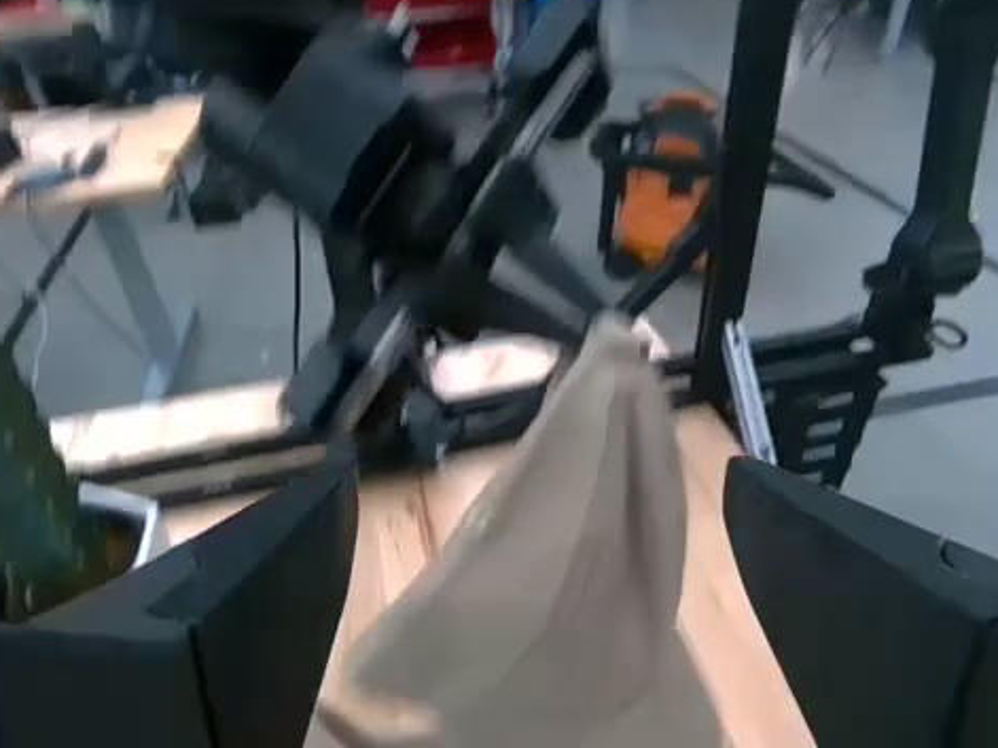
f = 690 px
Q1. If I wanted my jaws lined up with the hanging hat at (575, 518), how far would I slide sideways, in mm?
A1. right 17 mm

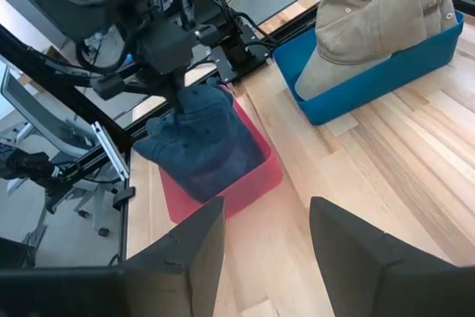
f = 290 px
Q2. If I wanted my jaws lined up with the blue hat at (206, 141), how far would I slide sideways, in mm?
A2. left 69 mm

